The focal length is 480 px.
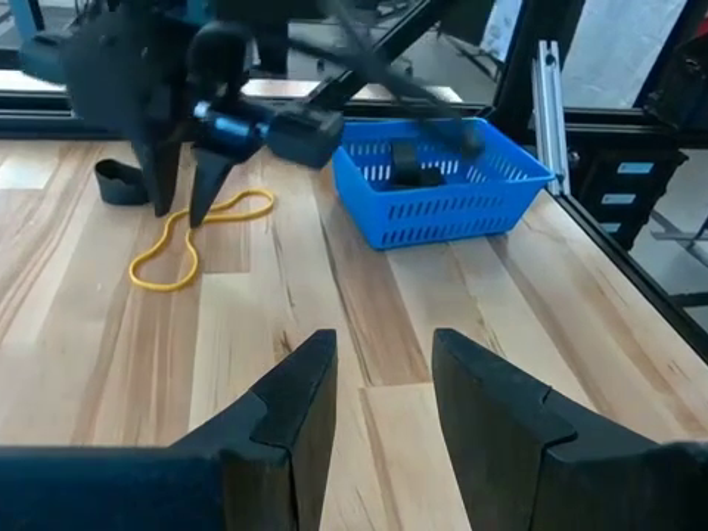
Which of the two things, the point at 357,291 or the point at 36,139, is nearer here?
the point at 357,291

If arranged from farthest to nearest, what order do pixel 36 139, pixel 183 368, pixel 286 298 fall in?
1. pixel 36 139
2. pixel 286 298
3. pixel 183 368

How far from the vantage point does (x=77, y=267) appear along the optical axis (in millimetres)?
314

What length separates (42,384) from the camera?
0.796 feet

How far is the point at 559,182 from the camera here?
0.461m

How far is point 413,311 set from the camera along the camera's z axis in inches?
12.36

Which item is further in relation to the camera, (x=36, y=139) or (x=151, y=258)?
(x=36, y=139)

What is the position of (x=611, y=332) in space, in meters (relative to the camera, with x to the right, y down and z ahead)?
(0.171, 0.045, 0.318)

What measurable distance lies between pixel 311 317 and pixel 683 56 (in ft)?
1.839

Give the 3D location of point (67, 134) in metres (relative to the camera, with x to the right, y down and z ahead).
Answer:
(-0.269, -0.122, 0.441)

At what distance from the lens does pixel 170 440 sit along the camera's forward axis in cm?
22.7

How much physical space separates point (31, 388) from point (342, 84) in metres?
0.369

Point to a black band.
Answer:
[120, 180]

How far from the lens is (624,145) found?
0.555 m

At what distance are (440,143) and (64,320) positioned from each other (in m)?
0.328

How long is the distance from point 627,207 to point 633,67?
223.5 centimetres

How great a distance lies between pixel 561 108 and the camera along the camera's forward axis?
0.469 meters

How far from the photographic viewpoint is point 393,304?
317 mm
